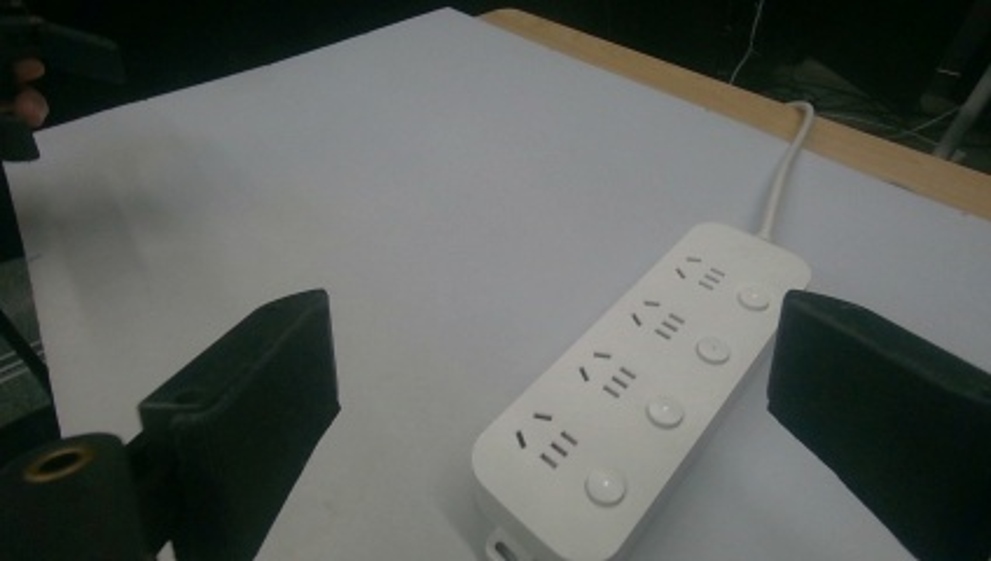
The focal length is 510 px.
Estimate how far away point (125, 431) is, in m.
0.251
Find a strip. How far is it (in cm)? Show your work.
Position in the image: (636, 386)
Edge pixels: (571, 349), (698, 440)
Apparent size = sqrt((698 - 571)^2 + (440 - 349)^2) = 156 px
Real size: about 6.5 cm
Depth = focal length * real size / apparent size = 510 * 6.5 / 156 = 21.2 cm
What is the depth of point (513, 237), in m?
0.339
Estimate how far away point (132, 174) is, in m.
0.418
